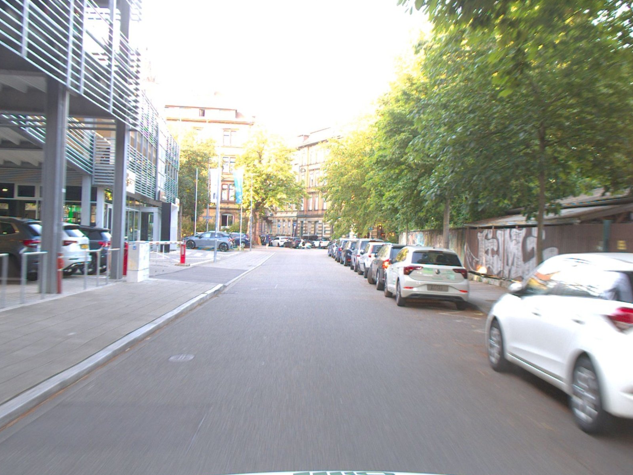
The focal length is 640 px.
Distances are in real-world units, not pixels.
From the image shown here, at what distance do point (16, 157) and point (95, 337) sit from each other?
23.0 metres

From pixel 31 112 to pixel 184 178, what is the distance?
41328mm

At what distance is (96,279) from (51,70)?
598 cm

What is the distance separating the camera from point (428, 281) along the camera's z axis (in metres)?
15.1

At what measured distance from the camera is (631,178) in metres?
15.0

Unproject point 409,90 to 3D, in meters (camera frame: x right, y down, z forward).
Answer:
(3.49, -5.30, 24.25)

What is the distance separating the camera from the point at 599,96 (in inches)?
616

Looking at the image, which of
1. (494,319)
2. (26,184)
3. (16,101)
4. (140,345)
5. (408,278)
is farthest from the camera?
(26,184)

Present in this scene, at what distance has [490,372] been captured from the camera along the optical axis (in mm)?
7562

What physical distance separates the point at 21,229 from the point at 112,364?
994 cm

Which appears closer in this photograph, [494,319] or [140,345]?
[494,319]

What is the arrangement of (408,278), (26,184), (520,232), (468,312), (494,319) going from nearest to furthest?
(494,319) < (468,312) < (408,278) < (520,232) < (26,184)

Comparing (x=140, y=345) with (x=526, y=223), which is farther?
(x=526, y=223)

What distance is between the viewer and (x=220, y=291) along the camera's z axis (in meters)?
18.4

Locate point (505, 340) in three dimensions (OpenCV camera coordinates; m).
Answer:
(2.32, 1.20, 7.93)

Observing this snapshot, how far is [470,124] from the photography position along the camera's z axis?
47.2 ft

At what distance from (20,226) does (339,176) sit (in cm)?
3526

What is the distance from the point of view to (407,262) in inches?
620

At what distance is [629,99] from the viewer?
1434 centimetres

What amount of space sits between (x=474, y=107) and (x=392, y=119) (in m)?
9.25

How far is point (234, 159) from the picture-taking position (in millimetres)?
74485

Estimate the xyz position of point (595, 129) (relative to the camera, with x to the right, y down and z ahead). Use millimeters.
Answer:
(6653, -2460, 15386)

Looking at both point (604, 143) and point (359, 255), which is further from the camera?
point (359, 255)
